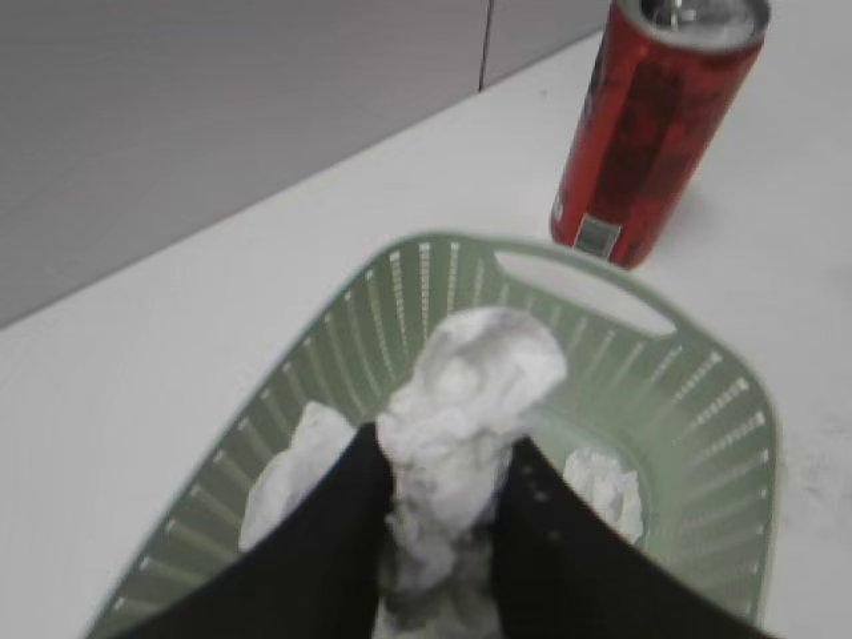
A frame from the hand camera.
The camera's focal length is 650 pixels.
Prompt: Tell me the along-axis distance from the gripper's tips to the basket seen at (663, 398). Report lengths in m. Answer in JSON.
Response: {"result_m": 0.138}

Prompt: How far laterally do the gripper fingers have to travel to be aligned with the basket seen at (663, 398)? Report lengths in m. Answer in JSON. Positive means right.
Response: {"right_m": 0.095}

